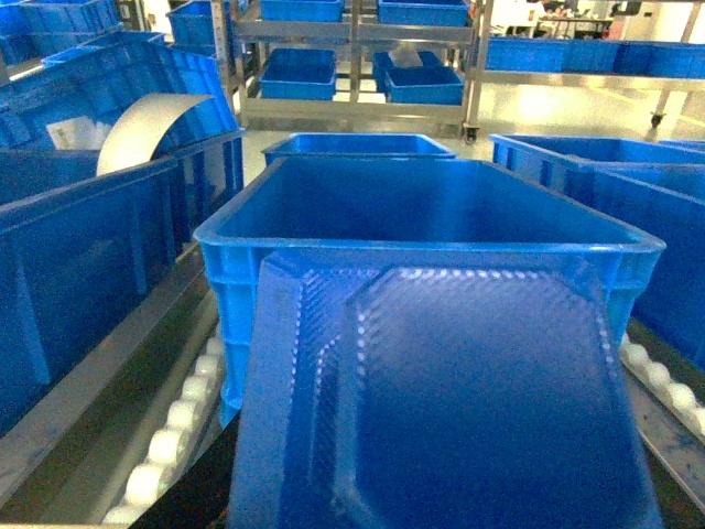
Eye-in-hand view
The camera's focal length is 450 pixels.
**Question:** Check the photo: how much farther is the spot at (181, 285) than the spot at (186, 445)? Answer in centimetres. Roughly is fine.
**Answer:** The spot at (181, 285) is farther by 20cm.

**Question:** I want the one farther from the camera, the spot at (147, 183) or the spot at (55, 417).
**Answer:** The spot at (147, 183) is the more distant one.

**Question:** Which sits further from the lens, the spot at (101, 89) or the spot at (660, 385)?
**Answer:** The spot at (101, 89) is further.

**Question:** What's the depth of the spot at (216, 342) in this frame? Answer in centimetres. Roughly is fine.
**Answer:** I'd say 48cm.

